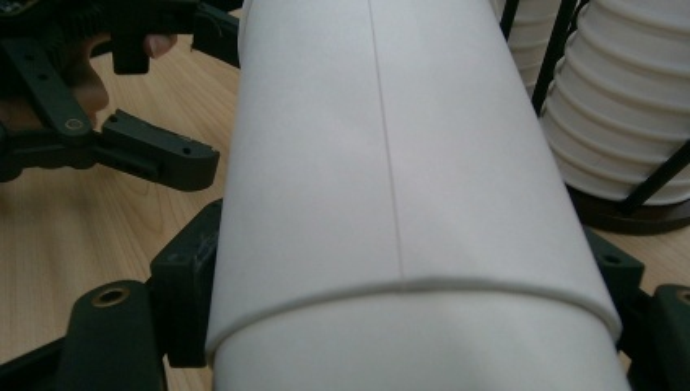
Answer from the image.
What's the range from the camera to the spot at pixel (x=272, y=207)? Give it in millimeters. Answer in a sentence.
The distance between the lens and the spot at pixel (x=272, y=207) is 63 millimeters.

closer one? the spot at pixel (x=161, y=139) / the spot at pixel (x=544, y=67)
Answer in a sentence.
Between the spot at pixel (x=161, y=139) and the spot at pixel (x=544, y=67), the one that comes first in depth is the spot at pixel (x=161, y=139).

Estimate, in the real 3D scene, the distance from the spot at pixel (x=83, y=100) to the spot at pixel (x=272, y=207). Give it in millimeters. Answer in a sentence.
Measured in 3D, the distance from the spot at pixel (x=83, y=100) to the spot at pixel (x=272, y=207) is 176 millimeters.

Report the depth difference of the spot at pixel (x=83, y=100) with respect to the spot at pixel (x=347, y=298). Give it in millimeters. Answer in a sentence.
The depth offset of the spot at pixel (x=83, y=100) relative to the spot at pixel (x=347, y=298) is 129 millimeters.

